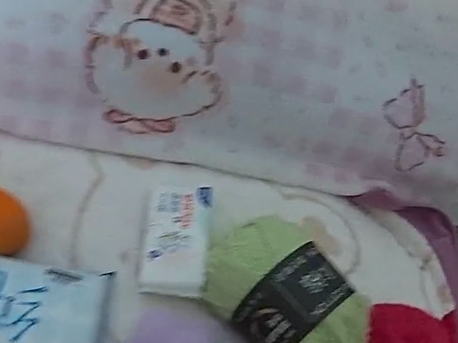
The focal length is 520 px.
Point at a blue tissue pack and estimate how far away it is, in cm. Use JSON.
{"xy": [8, 316], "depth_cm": 29.7}
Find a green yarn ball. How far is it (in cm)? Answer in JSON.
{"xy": [289, 302], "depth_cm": 29.5}
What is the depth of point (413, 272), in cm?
40.8
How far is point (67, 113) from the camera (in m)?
0.37
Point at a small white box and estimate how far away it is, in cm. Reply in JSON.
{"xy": [175, 239], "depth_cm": 35.0}
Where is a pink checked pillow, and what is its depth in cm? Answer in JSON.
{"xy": [272, 6], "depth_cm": 35.3}
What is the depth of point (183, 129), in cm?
39.2
